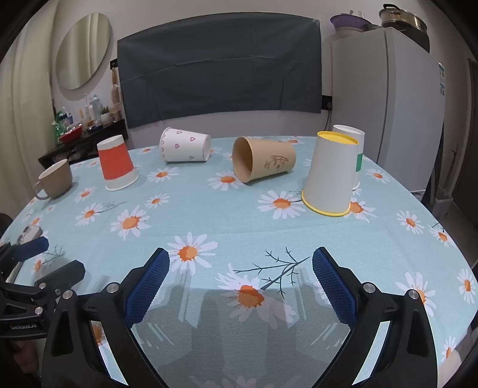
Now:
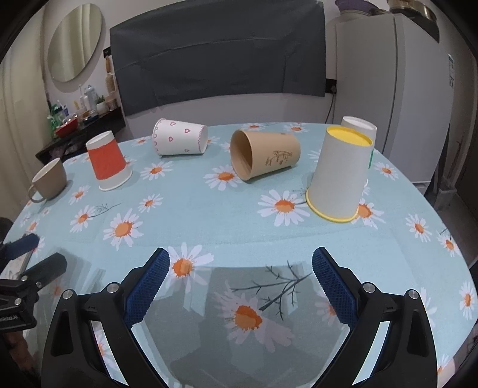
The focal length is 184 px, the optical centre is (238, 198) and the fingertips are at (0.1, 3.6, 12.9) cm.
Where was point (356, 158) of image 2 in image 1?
[343, 156]
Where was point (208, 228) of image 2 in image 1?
[212, 221]
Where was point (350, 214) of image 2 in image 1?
[342, 209]
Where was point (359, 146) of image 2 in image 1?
[345, 144]
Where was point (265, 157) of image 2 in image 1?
[264, 161]
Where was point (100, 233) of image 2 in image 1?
[107, 226]
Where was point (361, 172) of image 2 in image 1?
[349, 171]
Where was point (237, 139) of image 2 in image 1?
[239, 145]
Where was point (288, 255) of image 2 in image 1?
[286, 243]
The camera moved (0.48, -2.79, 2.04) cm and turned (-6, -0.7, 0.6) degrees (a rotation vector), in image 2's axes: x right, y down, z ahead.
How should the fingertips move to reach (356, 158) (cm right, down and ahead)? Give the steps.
Match in image 1: (343, 156)
Lens distortion: too large to triangulate
Estimated depth ≈ 14.6 cm
Right of the camera ≈ 11.2 cm
Down from the camera ≈ -3.8 cm
Offset = (right, down, depth) - fingertips = (11.2, -3.8, 14.6) - (0.1, 3.6, 12.9) = (11.1, -7.4, 1.7) cm
Between the fingers? no
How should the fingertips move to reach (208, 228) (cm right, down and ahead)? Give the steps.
Match in image 1: (212, 221)
Lens distortion: small
Corrected for the turn = (212, 221) rotated by (6, 0.7, -0.6) degrees = (215, 202)
Shift in y = 202 - 228 = -26 px
Pixels from centre = 202 - 198 = 4 px
Depth = (focal length · move down - pixels from centre · move ahead) / shift = (184 · (-2.79) - 4 · 2.04) / (-26) = (-513.36 - 8.16) / (-26) = -521.52 / (-26) = 20.1 cm
Right of the camera = (x - centre x) · depth / focal length = (208 - 238) · 20.1 / 184 = -3.3 cm
Down from the camera = (y - centre y) · depth / focal length = (228 - 198) · 20.1 / 184 = 3.3 cm
Offset = (right, down, depth) - fingertips = (-3.3, 3.3, 20.1) - (0.1, 3.6, 12.9) = (-3.4, -0.3, 7.2) cm
Between the fingers? no
